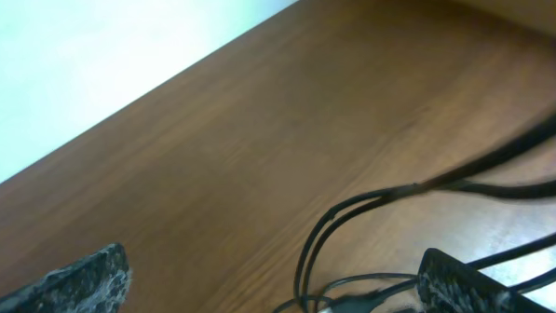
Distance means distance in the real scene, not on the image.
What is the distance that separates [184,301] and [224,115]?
31.0 centimetres

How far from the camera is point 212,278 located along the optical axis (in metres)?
0.396

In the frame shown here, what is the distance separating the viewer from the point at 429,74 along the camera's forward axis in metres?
0.595

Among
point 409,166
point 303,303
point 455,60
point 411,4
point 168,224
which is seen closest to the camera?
point 303,303

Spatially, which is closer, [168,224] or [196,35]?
[168,224]

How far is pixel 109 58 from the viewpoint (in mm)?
501

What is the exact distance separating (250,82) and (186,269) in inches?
14.33

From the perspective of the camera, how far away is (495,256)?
0.398 meters

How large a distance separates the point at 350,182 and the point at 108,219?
0.368 metres

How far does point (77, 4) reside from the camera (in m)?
0.425

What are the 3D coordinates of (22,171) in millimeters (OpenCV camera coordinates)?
(-423, 25, 498)

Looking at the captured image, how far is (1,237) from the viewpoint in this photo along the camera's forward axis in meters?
0.436

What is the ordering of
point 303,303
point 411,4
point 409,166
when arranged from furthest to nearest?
point 411,4, point 409,166, point 303,303

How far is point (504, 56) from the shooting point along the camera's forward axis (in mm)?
620

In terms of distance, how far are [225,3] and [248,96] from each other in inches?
8.00

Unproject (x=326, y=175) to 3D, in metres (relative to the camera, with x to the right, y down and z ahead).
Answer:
(0.076, 0.030, 0.476)

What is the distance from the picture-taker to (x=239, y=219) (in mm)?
440

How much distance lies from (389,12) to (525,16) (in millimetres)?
294

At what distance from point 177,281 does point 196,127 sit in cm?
26.2

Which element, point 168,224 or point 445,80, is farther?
point 445,80

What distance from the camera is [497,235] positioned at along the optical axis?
41.4cm

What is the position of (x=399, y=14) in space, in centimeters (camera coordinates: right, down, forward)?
(29.0, -34.0, 71.7)

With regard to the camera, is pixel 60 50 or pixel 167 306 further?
pixel 60 50
